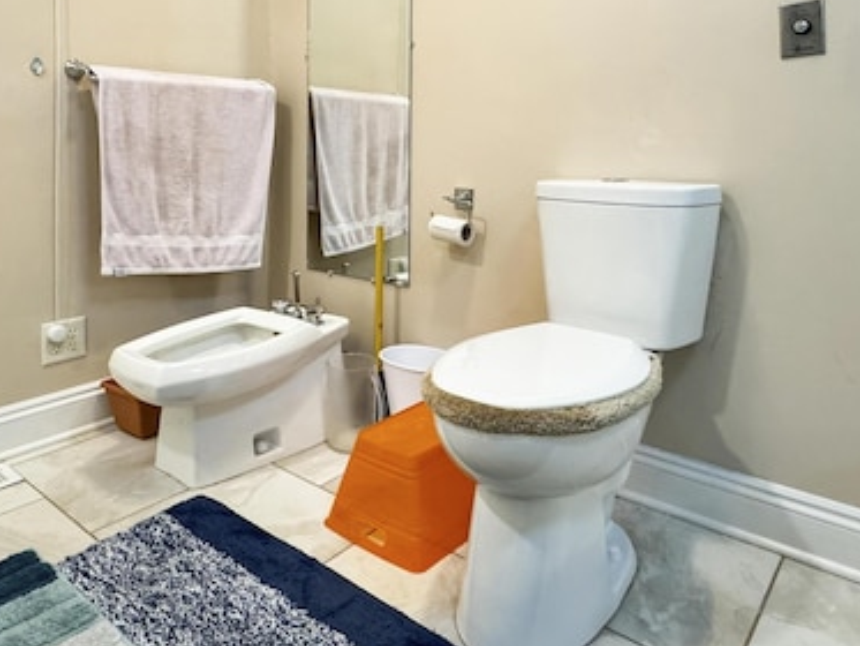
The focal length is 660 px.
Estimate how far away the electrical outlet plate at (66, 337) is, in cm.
190.2
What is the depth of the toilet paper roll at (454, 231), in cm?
179.1
